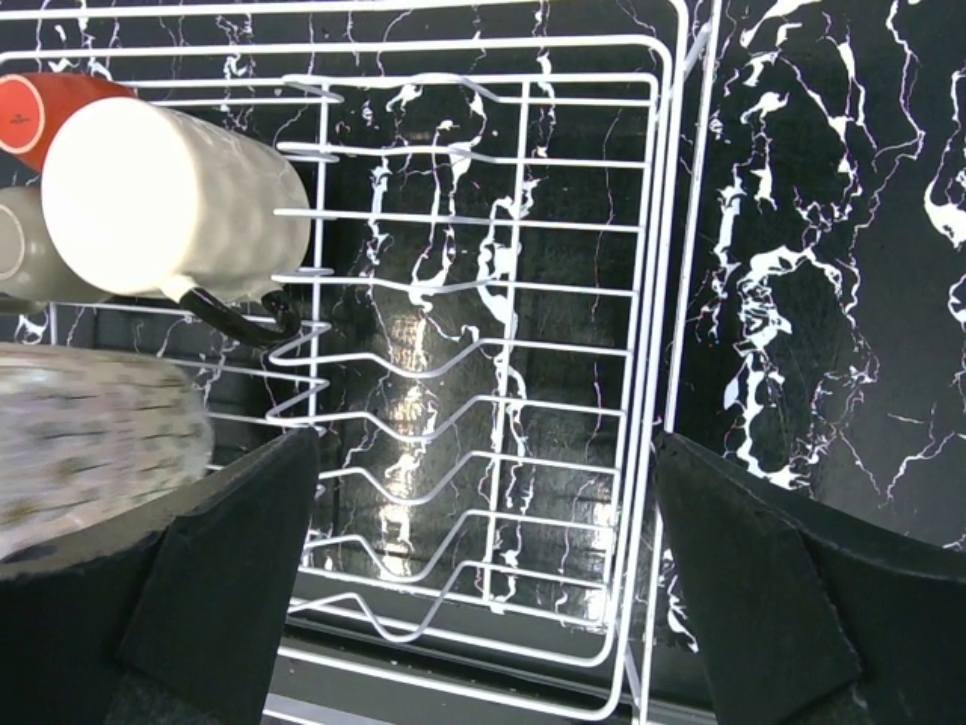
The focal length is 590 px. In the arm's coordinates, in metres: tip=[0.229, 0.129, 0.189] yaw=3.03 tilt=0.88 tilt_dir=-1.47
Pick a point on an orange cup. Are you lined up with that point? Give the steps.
Orange cup: pixel (38, 101)
Going straight down, the gripper lands at: (567, 398)
Offset right in the picture ≈ -0.247 m
Offset up in the picture ≈ 0.151 m
Picture right, in the arm's axes = (cos(yaw), sin(yaw)) = (cos(3.03), sin(3.03)) = (-0.994, 0.111)
Picture up, in the arm's axes = (-sin(yaw), cos(yaw)) = (-0.111, -0.994)
Move = offset right × picture right + offset up × picture up = -0.247 × (-0.994, 0.111) + 0.151 × (-0.111, -0.994) = (0.229, -0.178) m
Goal = tip + move = (0.229, 0.129) + (0.229, -0.178) = (0.458, -0.049) m
Length of the move = √(0.229² + (-0.178)²) = 0.290 m
Lined up (within 0.02 m)? 0.290 ≥ 0.02, so no
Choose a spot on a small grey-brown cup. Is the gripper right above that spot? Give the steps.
Small grey-brown cup: pixel (38, 278)
Going straight down, the gripper lands at: (567, 398)
Offset right in the picture ≈ -0.269 m
Offset up in the picture ≈ 0.067 m
Picture right, in the arm's axes = (cos(yaw), sin(yaw)) = (cos(3.03), sin(3.03)) = (-0.994, 0.111)
Picture up, in the arm's axes = (-sin(yaw), cos(yaw)) = (-0.111, -0.994)
Move = offset right × picture right + offset up × picture up = -0.269 × (-0.994, 0.111) + 0.067 × (-0.111, -0.994) = (0.260, -0.096) m
Goal = tip + move = (0.229, 0.129) + (0.260, -0.096) = (0.489, 0.033) m
Length of the move = √(0.260² + (-0.096)²) = 0.277 m
Lined up (within 0.02 m)? 0.277 ≥ 0.02, so no
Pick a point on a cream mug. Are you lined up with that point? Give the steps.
Cream mug: pixel (162, 200)
Going straight down, the gripper lands at: (567, 398)
Offset right in the picture ≈ -0.152 m
Offset up in the picture ≈ 0.089 m
Picture right, in the arm's axes = (cos(yaw), sin(yaw)) = (cos(3.03), sin(3.03)) = (-0.994, 0.111)
Picture up, in the arm's axes = (-sin(yaw), cos(yaw)) = (-0.111, -0.994)
Move = offset right × picture right + offset up × picture up = -0.152 × (-0.994, 0.111) + 0.089 × (-0.111, -0.994) = (0.141, -0.105) m
Goal = tip + move = (0.229, 0.129) + (0.141, -0.105) = (0.370, 0.024) m
Length of the move = √(0.141² + (-0.105)²) = 0.176 m
Lined up (within 0.02 m)? 0.176 ≥ 0.02, so no
